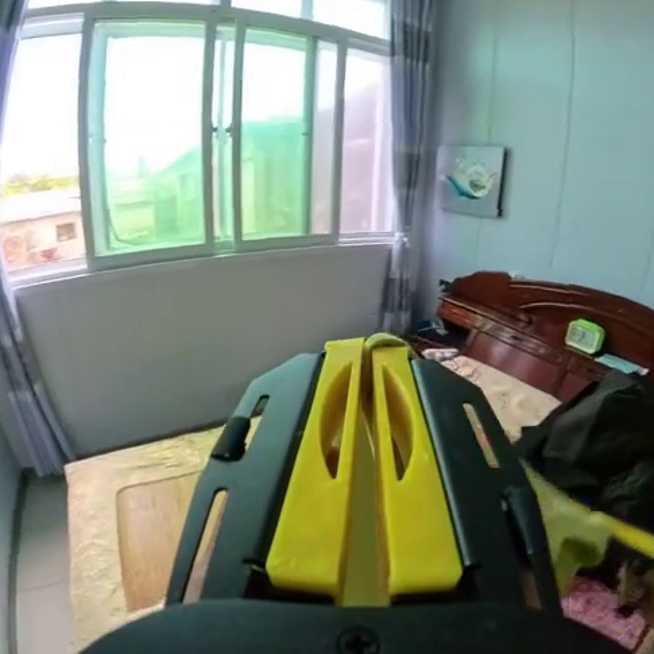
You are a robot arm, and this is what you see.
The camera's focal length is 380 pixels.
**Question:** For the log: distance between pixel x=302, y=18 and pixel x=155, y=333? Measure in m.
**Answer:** About 2.1 m, straight-line.

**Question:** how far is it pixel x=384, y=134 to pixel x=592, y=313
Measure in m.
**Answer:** That's roughly 1.8 m.

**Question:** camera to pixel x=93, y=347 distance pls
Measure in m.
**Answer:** 1.9 m or so.

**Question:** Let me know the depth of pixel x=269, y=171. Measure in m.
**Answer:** That's 2.2 m.

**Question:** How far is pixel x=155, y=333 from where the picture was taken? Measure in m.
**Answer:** Estimated at 2.1 m.

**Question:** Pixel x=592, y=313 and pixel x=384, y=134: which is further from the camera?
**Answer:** Pixel x=384, y=134 is more distant.

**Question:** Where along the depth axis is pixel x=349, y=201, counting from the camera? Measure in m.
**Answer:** I'd estimate 2.6 m.

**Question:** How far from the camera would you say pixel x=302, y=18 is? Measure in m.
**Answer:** I'd say 2.0 m.

